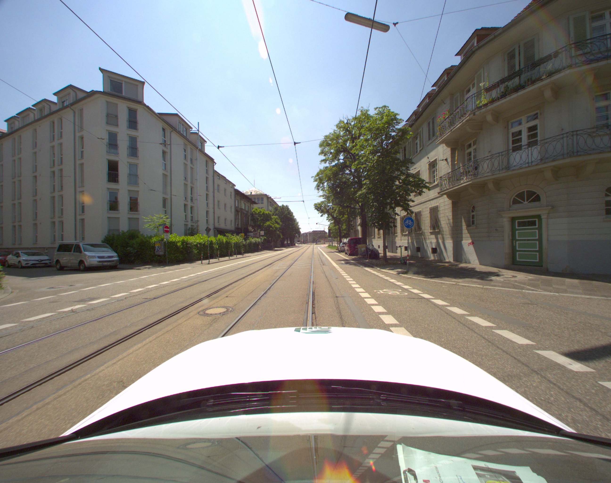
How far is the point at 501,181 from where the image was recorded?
11.2 metres

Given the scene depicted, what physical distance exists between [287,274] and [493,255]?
10.5 metres

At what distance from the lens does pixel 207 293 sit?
699 centimetres

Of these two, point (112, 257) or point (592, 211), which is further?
point (112, 257)

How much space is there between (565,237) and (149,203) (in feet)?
101

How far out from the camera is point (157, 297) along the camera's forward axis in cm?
645

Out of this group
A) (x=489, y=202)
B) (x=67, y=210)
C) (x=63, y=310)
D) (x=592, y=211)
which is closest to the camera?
(x=63, y=310)

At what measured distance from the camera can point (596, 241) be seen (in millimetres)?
9032

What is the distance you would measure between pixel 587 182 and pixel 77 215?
36.6 m

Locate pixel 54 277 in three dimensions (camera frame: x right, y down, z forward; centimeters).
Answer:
(-1380, 198, 1233)

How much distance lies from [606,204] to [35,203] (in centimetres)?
4736

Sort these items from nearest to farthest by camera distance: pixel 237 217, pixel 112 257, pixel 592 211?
pixel 592 211, pixel 112 257, pixel 237 217

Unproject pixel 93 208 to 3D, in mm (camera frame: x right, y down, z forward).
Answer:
(-20400, -2955, 21537)

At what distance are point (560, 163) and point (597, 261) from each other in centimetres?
412

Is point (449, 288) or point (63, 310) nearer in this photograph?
point (63, 310)

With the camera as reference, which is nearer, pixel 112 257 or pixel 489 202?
pixel 489 202

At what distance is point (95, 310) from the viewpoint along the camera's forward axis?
542 centimetres

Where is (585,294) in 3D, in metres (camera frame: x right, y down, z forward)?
(8.27, 1.60, 6.85)

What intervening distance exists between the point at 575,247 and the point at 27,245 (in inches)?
1863

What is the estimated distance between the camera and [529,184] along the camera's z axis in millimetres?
10447

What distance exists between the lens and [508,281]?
338 inches

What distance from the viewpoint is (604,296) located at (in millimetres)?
6635

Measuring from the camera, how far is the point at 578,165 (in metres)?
8.88
